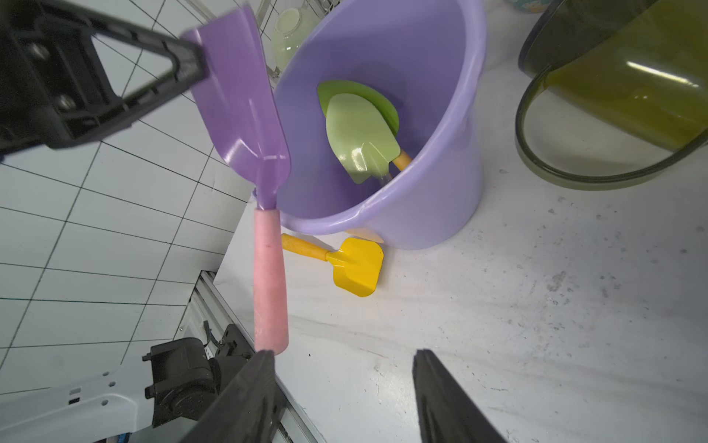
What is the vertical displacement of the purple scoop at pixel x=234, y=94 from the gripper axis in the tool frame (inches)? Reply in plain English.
The up/down move of the end effector in its own frame that lines it up with the purple scoop at pixel x=234, y=94 is 3.3 in up.

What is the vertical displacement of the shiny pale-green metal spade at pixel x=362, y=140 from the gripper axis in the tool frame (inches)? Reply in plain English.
The up/down move of the end effector in its own frame that lines it up with the shiny pale-green metal spade at pixel x=362, y=140 is 1.5 in up.

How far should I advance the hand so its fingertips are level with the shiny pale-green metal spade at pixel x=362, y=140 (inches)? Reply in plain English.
The remaining forward travel before the fingers are even with the shiny pale-green metal spade at pixel x=362, y=140 is 9.1 in.

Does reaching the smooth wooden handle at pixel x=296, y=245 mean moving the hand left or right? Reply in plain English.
In the photo, the smooth wooden handle at pixel x=296, y=245 is found to the left of the gripper.

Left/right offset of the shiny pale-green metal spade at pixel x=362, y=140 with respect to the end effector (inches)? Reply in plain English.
I need to move sideways to line up with the shiny pale-green metal spade at pixel x=362, y=140, and the move is 0.8 in right.

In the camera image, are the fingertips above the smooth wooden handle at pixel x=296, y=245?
No.

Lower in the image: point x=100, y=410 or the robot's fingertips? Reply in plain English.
In the image, point x=100, y=410 appears lower than the robot's fingertips.

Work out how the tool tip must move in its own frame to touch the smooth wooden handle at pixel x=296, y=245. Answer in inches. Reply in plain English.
The TCP reaches the smooth wooden handle at pixel x=296, y=245 after a tool-frame translation of 3.1 in left, 4.9 in down and 11.1 in forward.

